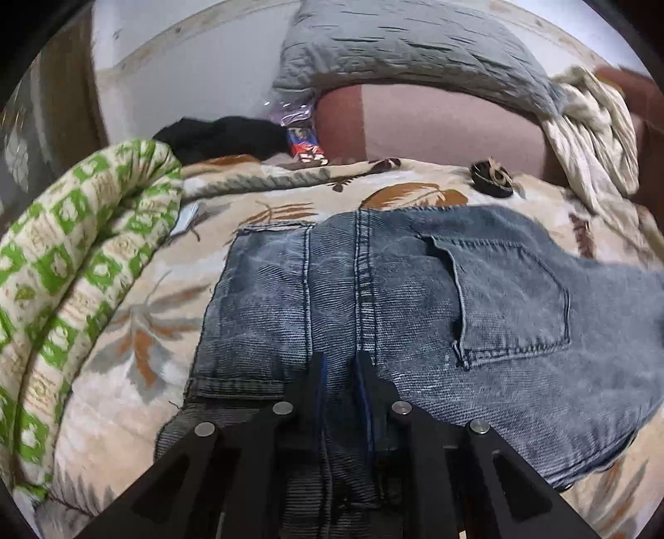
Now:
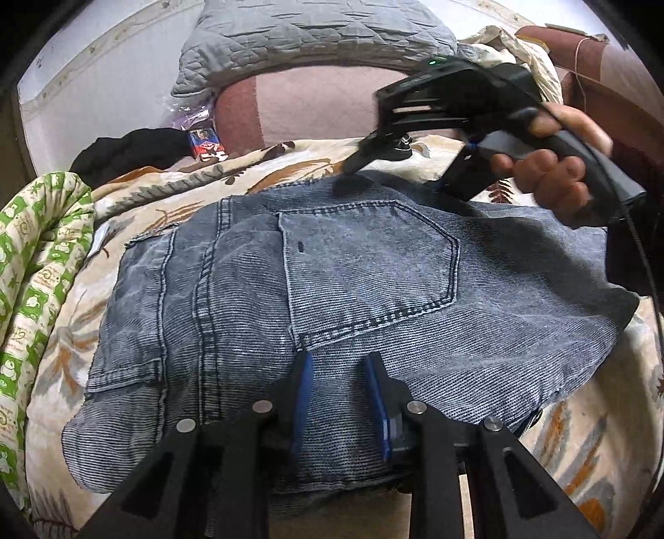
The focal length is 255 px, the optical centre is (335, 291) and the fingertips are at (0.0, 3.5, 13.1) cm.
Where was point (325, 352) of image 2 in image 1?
[485, 369]
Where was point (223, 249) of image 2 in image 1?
[382, 270]
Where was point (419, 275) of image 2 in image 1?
[546, 317]
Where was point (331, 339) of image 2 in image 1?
[491, 358]
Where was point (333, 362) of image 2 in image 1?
[490, 380]
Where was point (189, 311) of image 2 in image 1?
[349, 335]
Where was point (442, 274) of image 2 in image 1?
[559, 319]
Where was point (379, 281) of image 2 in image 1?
[522, 316]
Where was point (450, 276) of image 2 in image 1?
[565, 322]
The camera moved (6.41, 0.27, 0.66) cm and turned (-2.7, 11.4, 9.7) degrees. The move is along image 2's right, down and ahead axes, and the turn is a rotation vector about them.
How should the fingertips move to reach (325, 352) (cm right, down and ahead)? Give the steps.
Same point in image 1: (485, 369)
Lens distortion: too large to triangulate
Depth by eye ≈ 11.6 cm
Right of the camera = (x - centre x) * depth / focal length = (325 - 335) * 11.6 / 255 = -0.5 cm
Down from the camera = (y - centre y) * depth / focal length = (352 - 291) * 11.6 / 255 = 2.8 cm
Offset = (right, down, depth) - fingertips = (-0.5, 2.8, 11.6) - (0.0, 3.5, 13.1) = (-0.5, -0.7, -1.5) cm
Between the fingers? maybe
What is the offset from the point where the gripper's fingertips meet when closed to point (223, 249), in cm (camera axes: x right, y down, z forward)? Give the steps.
Same point in image 1: (382, 270)
Lens distortion: too large to triangulate
Depth by eye ≈ 14.2 cm
Right of the camera ≈ -6.8 cm
Down from the camera ≈ -2.5 cm
Offset = (right, down, depth) - fingertips = (-6.8, -2.5, 14.2) - (0.0, 3.5, 13.1) = (-6.8, -6.0, 1.1) cm
Between the fingers? no
